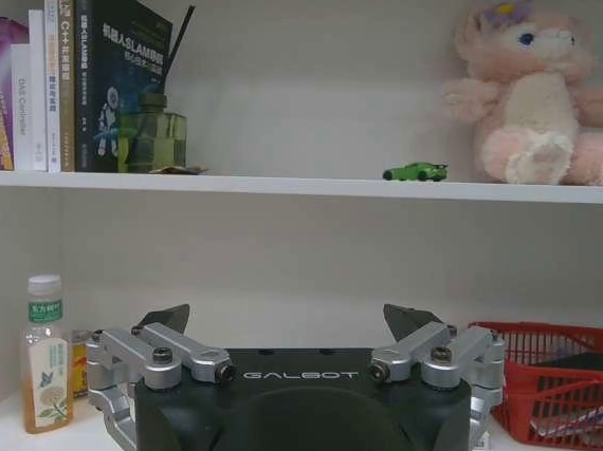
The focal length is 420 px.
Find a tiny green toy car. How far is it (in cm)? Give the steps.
Position in the image: (415, 172)
Endpoints: (384, 171), (448, 171)
Apparent span = 448 - 384 = 64 px
Physical span ≈ 7.8 cm
Distance = focal length * physical span / apparent span = 420 * 7.8 / 64 = 51.2 cm
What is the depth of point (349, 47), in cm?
67.9
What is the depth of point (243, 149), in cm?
71.3
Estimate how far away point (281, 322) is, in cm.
73.4
